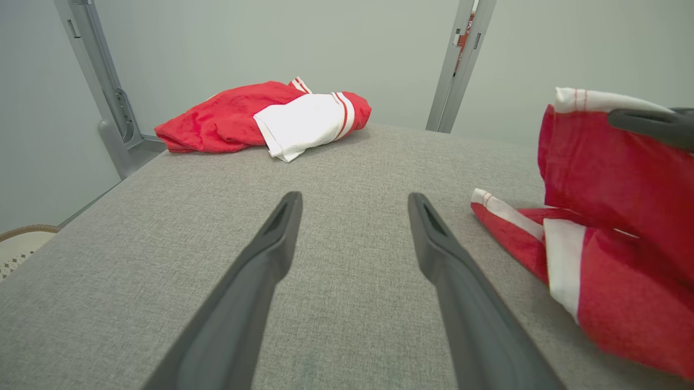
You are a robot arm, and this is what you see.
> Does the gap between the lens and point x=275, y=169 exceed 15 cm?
Yes.
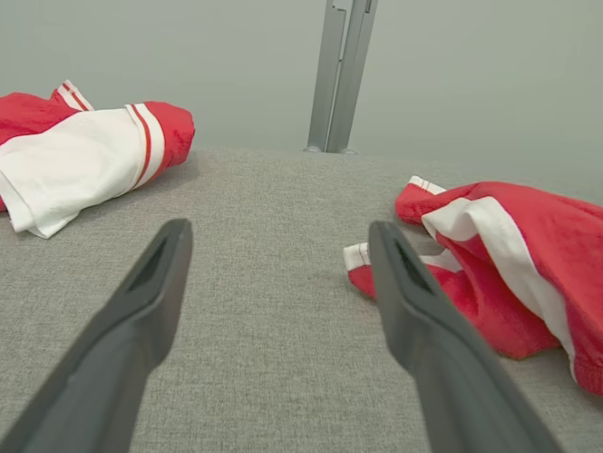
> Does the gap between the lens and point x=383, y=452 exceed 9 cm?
Yes.
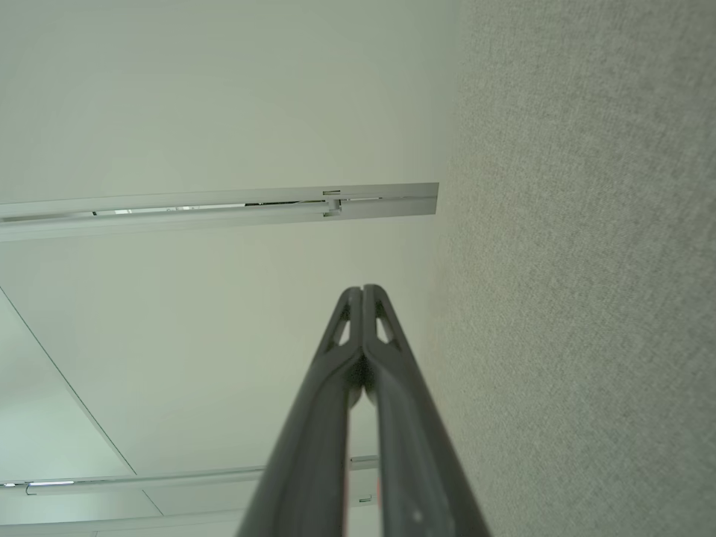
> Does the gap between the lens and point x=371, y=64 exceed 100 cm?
No.
